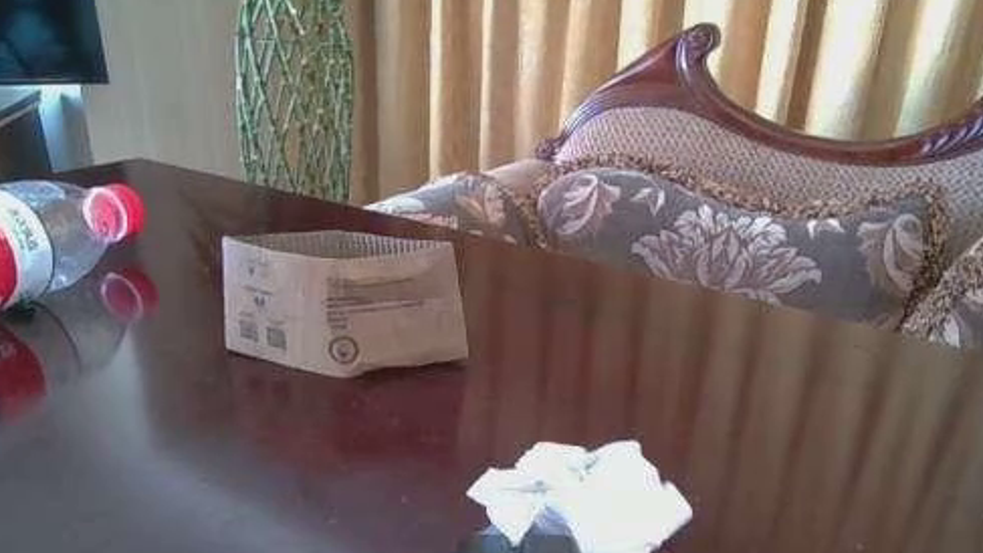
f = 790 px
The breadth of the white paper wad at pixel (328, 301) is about 6 centimetres.
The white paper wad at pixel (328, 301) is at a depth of 33 centimetres.
